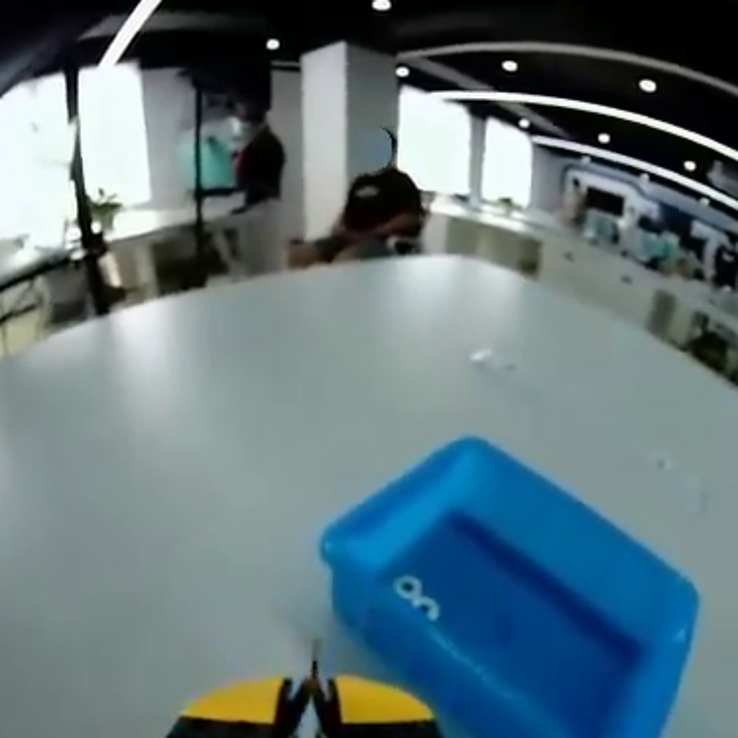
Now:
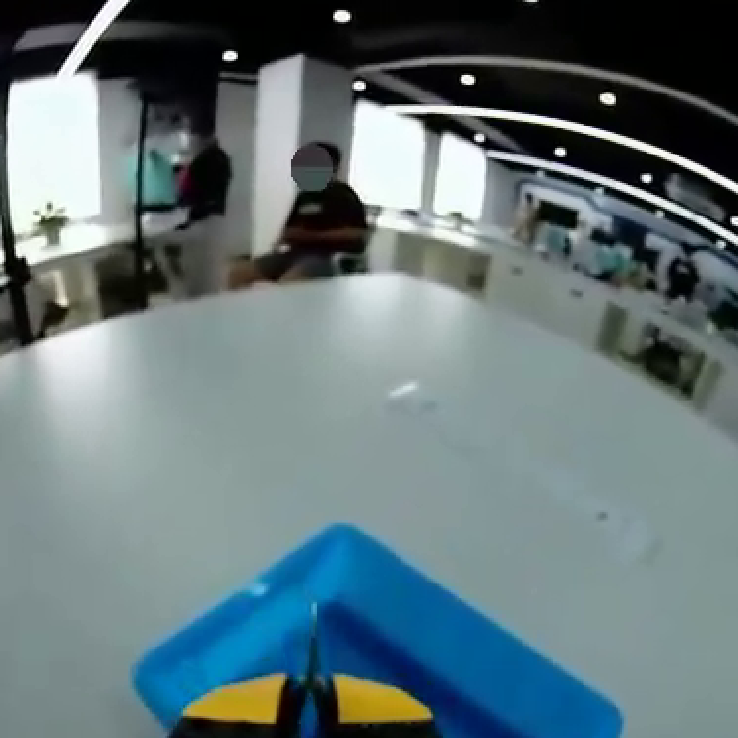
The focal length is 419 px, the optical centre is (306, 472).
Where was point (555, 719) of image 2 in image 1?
[647, 606]
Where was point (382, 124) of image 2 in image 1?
[428, 110]
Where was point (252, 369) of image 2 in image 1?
[347, 332]
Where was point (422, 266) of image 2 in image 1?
[475, 250]
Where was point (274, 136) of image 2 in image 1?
[321, 122]
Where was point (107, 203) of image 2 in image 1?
[158, 190]
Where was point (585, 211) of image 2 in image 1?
[632, 198]
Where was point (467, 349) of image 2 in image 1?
[534, 323]
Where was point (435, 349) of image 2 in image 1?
[506, 322]
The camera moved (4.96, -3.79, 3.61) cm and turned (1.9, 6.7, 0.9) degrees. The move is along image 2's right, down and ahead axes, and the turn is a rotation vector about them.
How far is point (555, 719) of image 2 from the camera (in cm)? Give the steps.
Match in image 1: (647, 606)
Lens distortion: too large to triangulate
Depth ~ 14.0 cm
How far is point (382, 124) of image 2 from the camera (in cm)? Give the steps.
Match in image 1: (428, 110)
Lens distortion: too large to triangulate
Depth ~ 348.7 cm
